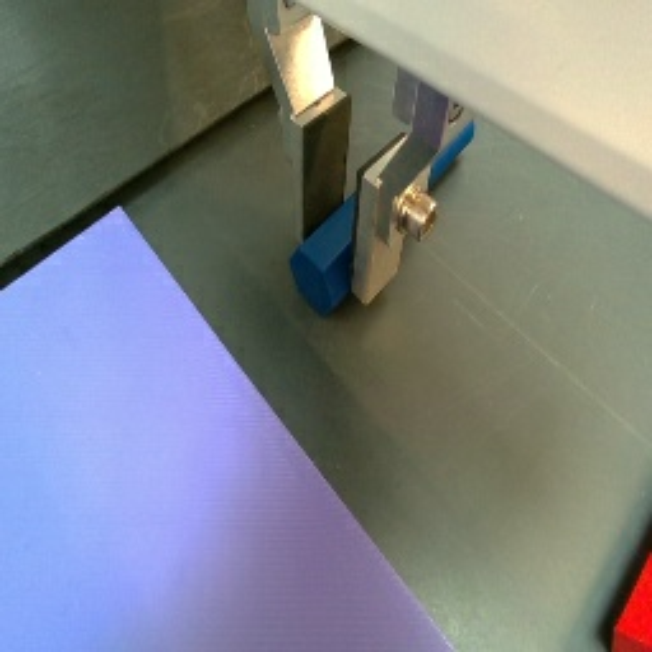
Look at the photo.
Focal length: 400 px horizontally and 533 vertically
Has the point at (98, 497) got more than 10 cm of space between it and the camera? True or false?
False
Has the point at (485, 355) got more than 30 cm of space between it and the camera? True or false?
False
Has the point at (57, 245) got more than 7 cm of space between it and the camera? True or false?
True
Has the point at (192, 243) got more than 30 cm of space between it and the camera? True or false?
False
